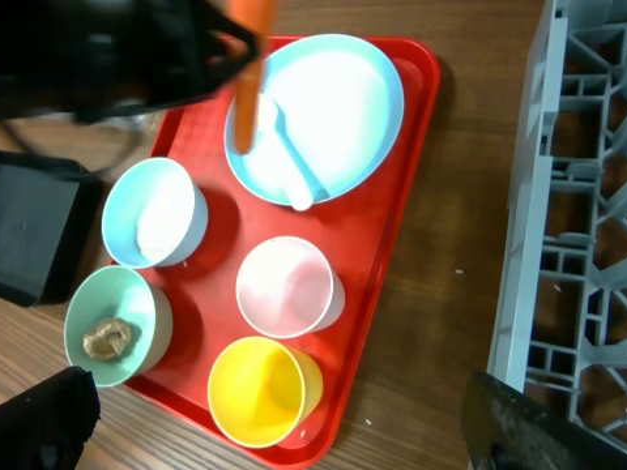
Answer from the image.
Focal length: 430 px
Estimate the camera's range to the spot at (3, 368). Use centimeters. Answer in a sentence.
Seen from the camera, the spot at (3, 368) lies at a depth of 49.8 cm.

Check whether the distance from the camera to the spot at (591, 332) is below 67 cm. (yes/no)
Yes

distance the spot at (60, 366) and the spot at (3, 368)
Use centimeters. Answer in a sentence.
In the real scene, the spot at (60, 366) and the spot at (3, 368) are separated by 10.2 cm, point to point.

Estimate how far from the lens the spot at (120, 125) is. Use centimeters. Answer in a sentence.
The distance between the lens and the spot at (120, 125) is 53.2 cm.

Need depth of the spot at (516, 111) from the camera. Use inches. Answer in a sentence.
Along the camera's viewing axis, the spot at (516, 111) is 14.9 in out.

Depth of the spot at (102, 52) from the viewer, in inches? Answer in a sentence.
The spot at (102, 52) lies at roughly 7.4 in from the camera.

